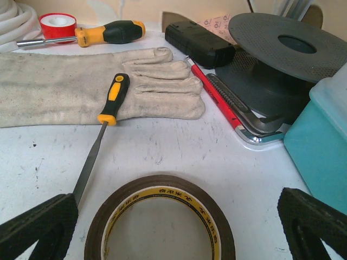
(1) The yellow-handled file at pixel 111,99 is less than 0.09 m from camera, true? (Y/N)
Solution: N
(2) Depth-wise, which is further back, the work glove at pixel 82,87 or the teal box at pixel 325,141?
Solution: the work glove
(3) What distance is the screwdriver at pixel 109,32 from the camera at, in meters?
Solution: 0.312 m
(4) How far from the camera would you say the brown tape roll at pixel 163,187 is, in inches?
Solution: 6.6 in
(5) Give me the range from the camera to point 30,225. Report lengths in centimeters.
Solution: 6.7 cm
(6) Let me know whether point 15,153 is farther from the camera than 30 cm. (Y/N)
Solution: N
